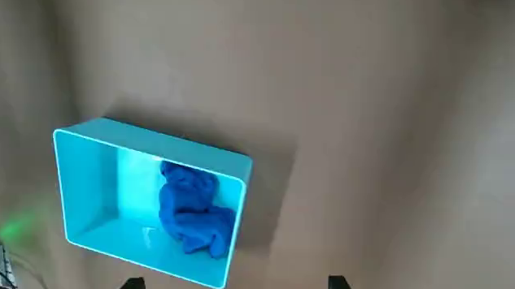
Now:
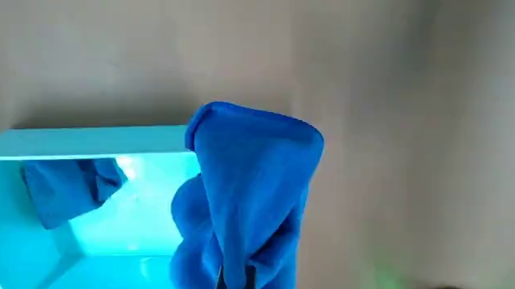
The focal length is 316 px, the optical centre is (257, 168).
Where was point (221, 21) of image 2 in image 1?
[261, 88]
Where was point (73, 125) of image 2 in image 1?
[143, 124]
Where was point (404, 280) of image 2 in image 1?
out of view
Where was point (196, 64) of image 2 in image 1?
[237, 109]
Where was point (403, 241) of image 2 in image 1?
[355, 276]
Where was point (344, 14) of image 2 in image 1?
[345, 106]
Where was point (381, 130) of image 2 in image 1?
[354, 189]
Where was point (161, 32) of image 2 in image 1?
[220, 83]
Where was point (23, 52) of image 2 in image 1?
[127, 71]
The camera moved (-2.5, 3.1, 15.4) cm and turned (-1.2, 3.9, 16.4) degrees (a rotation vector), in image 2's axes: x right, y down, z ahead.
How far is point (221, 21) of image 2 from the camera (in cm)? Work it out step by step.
Same point in image 1: (261, 88)
Lens distortion: small
Without the rotation = (261, 88) rotated by (1.2, -3.9, -16.4) degrees = (216, 86)
Parallax in y = 86 − 21 = 65 px
Pixels from centre = 86 − 168 = -82 px
Depth = (focal length × move down − pixels from centre × move ahead) ÷ parallax = (316 × 3.1 − (-82) × 15.4) ÷ 65 = (979.6 − (-1262.8)) ÷ 65 = 2242.4 ÷ 65 = 34.5 cm
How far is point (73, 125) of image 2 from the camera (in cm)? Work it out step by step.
Same point in image 1: (143, 124)
Lens distortion: small
Without the rotation = (143, 124) rotated by (1.2, -3.9, -16.4) degrees = (109, 154)
Parallax in x = 109 − 73 = 36 px
Pixels from centre = 109 − 257 = -148 px
Depth = (focal length × move right − pixels from centre × move ahead) ÷ parallax = (316 × (-2.5) − (-148) × 15.4) ÷ 36 = (-790 − (-2279.2)) ÷ 36 = 1489.2 ÷ 36 = 41.4 cm
